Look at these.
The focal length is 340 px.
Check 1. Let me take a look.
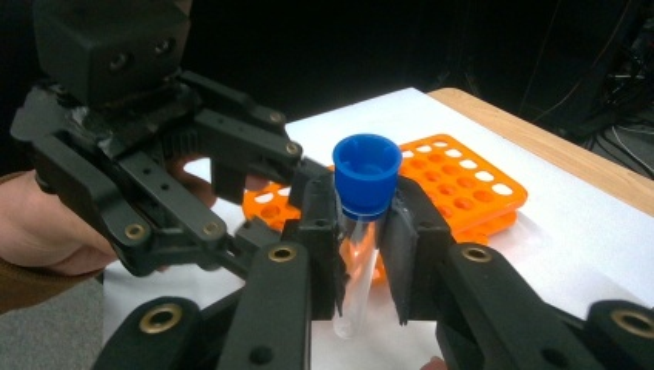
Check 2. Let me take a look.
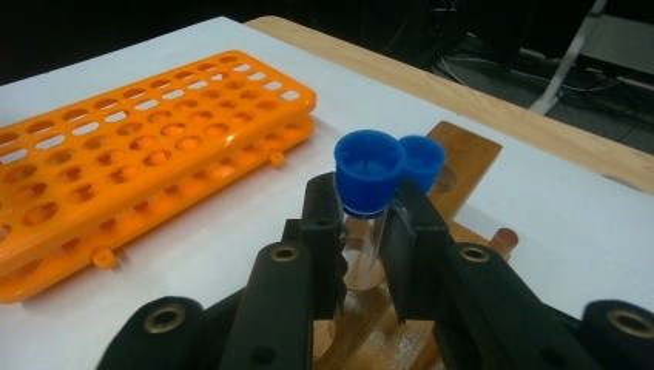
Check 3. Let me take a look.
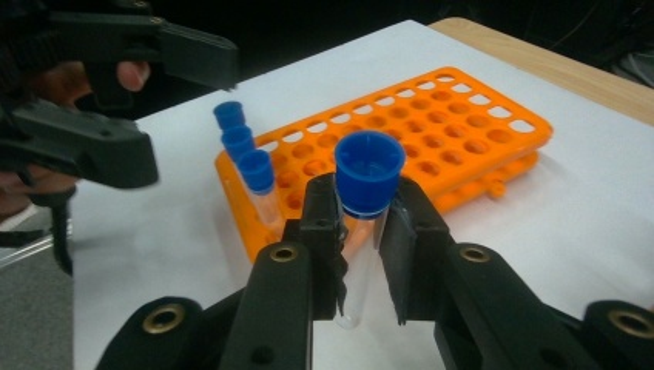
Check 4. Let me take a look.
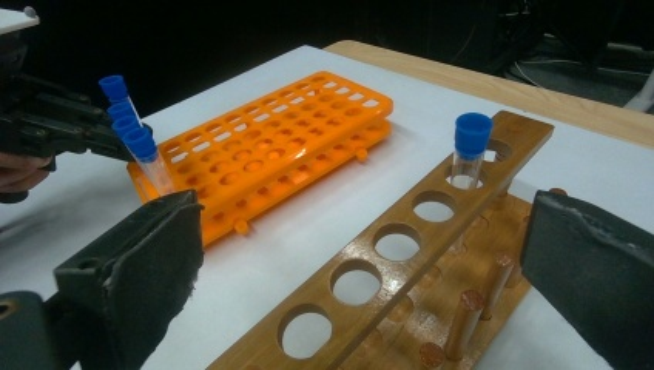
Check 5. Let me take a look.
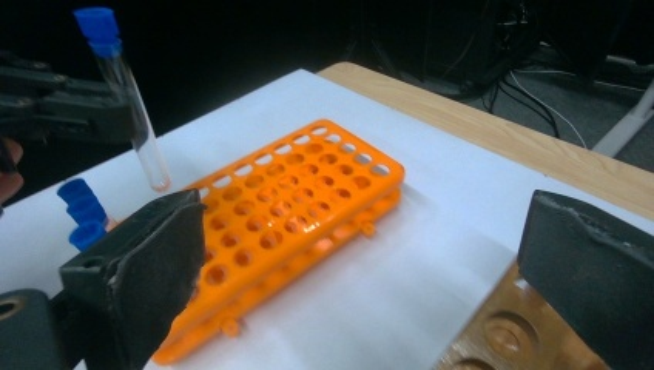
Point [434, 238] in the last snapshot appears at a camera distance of 29.6 cm.
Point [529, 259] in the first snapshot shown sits 30.2 cm from the camera.
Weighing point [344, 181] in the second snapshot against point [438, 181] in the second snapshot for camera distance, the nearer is point [344, 181] in the second snapshot.
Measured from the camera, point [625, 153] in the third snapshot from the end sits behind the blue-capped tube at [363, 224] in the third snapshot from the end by 21.0 cm.
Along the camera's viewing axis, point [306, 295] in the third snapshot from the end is 5.6 cm out.
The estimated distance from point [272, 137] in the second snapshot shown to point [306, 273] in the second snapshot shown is 22.0 cm.
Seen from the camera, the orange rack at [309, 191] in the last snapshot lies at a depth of 28.8 cm.
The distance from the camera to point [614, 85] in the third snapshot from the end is 38.6 cm.
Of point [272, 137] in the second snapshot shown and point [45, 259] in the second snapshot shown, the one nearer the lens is point [45, 259] in the second snapshot shown.
